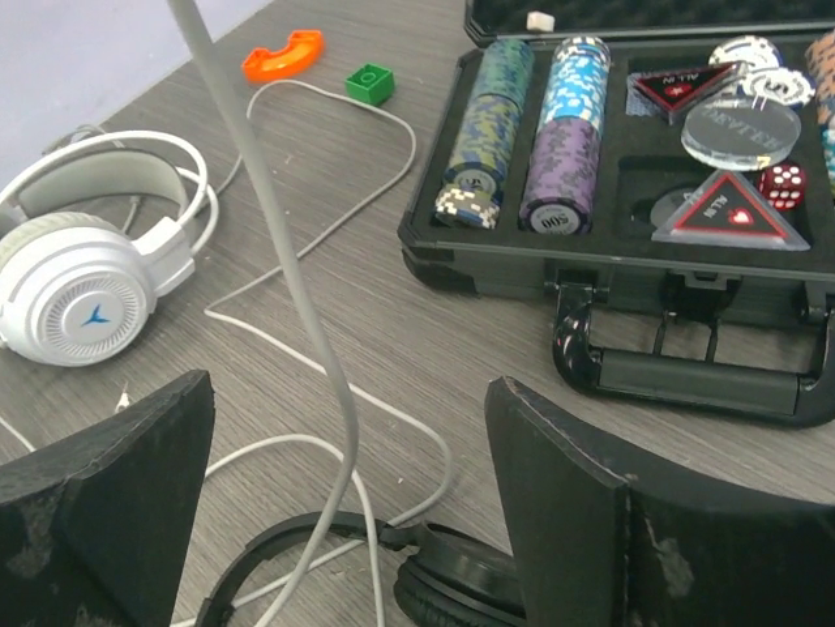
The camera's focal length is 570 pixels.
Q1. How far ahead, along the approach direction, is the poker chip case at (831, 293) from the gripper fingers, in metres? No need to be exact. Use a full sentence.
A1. Moving straight along its axis, the tool tip reaches the level of the poker chip case at (831, 293) after 0.10 metres.

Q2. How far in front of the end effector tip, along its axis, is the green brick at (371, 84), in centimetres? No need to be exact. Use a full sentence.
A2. The axial distance from the jaws to the green brick at (371, 84) is 40 centimetres.

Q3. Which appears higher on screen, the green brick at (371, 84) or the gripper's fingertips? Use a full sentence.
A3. In the camera image, the green brick at (371, 84) appears higher than the gripper's fingertips.

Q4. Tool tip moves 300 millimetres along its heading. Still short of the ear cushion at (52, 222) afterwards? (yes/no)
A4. no

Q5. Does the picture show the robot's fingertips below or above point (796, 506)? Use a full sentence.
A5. The robot's fingertips appear above point (796, 506) in the picture.

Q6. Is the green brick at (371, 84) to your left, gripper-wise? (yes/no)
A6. no

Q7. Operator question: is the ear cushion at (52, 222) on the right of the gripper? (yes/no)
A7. no

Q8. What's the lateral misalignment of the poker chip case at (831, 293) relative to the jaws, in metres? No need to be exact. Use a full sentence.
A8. The left/right gap between the gripper fingers and the poker chip case at (831, 293) measures 0.23 metres to the right.

